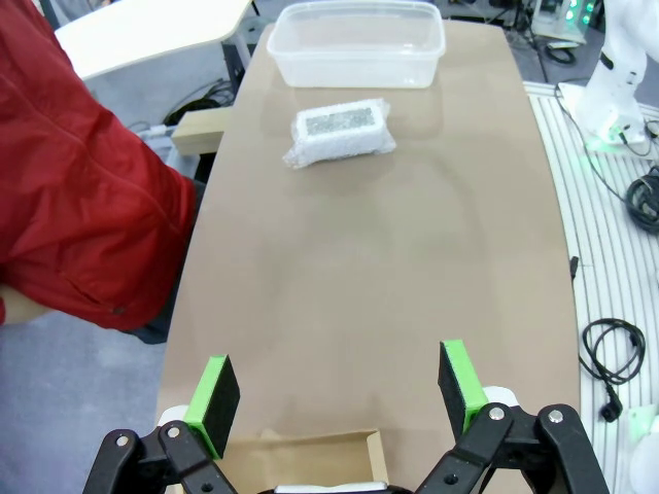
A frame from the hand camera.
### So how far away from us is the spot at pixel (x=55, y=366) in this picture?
About 58.8 inches.

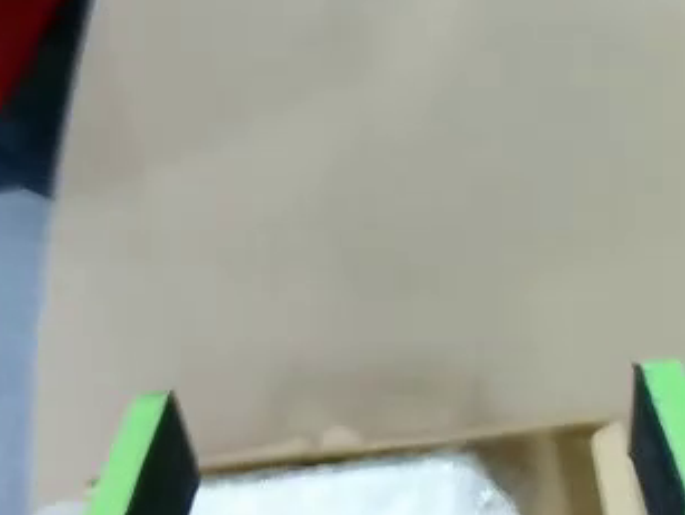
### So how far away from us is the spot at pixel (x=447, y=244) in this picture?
About 17.0 inches.

